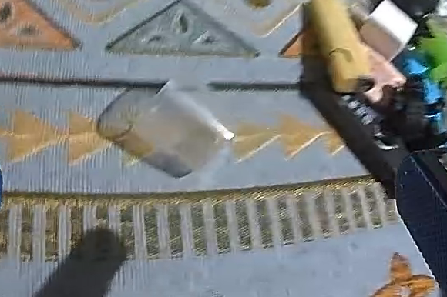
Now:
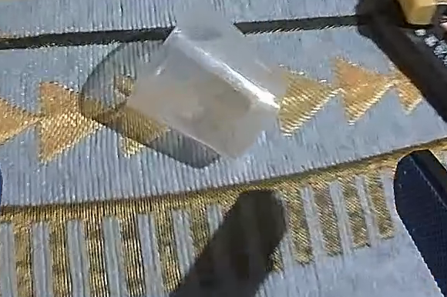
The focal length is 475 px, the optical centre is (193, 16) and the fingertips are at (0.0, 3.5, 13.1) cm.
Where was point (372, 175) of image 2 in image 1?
[299, 196]
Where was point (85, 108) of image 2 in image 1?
[101, 131]
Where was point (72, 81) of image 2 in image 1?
[91, 112]
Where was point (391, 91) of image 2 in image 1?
[320, 139]
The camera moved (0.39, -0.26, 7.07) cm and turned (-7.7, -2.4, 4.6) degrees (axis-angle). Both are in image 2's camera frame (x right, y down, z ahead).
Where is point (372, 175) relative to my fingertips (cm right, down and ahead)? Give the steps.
Same point in image 1: (299, 196)
Lens distortion: noticeable, but triangulation still works here
Corrected for the turn = (299, 196) rotated by (7.7, 2.4, -4.6) degrees = (327, 118)
Disparity in y = 118 - 175 = -57 px
Pixels from centre = 118 - 16 = 102 px
Depth = (focal length * move down - pixels from centre * move ahead) / disparity = (475 * (-0.26) - 102 * 7.07) / (-57) = (-123.5 - 721.14) / (-57) = -844.64 / (-57) = 14.8 cm
Right of the camera ~ 6.1 cm
Down from the camera ~ 5.5 cm
Offset = (right, down, depth) - fingertips = (6.1, 5.5, 14.8) - (0.0, 3.5, 13.1) = (6.1, 2.0, 1.7) cm
Between the fingers? no
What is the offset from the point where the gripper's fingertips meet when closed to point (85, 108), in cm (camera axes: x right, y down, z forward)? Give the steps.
Same point in image 1: (101, 131)
Lens distortion: small
Corrected for the turn = (101, 131) rotated by (7.7, 2.4, -4.6) degrees = (130, 71)
Disparity in x = 130 - 85 = 45 px
Pixels from centre = 130 - 193 = -63 px
Depth = (focal length * move right - pixels from centre * move ahead) / disparity = (475 * 0.39 - (-63) * 7.07) / 45 = (185.25 - (-445.41)) / 45 = 630.66 / 45 = 14.0 cm
Right of the camera = (x - centre x) * depth / focal length = (85 - 193) * 14.0 / 475 = -3.2 cm
Down from the camera = (y - centre y) * depth / focal length = (108 - 16) * 14.0 / 475 = 2.7 cm
Offset = (right, down, depth) - fingertips = (-3.2, 2.7, 14.0) - (0.0, 3.5, 13.1) = (-3.2, -0.8, 0.9) cm
Between the fingers? maybe
